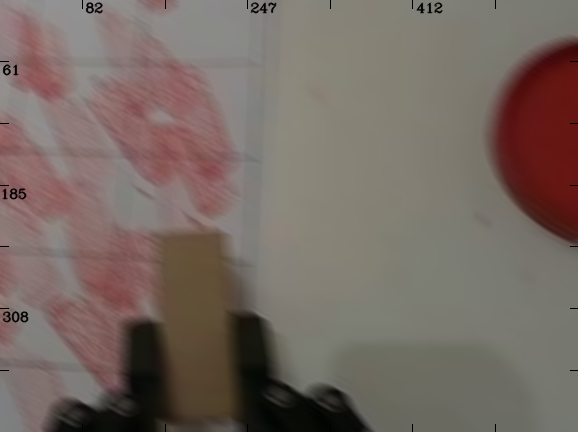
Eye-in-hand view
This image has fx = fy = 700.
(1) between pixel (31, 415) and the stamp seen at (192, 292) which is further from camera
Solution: pixel (31, 415)
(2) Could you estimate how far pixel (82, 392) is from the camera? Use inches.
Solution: 7.7
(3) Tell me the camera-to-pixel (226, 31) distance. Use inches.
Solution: 9.0
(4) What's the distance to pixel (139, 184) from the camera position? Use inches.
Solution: 8.4
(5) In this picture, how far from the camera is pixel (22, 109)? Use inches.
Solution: 8.6
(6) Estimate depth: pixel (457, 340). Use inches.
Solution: 8.0
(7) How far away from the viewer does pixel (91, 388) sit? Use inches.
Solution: 7.7
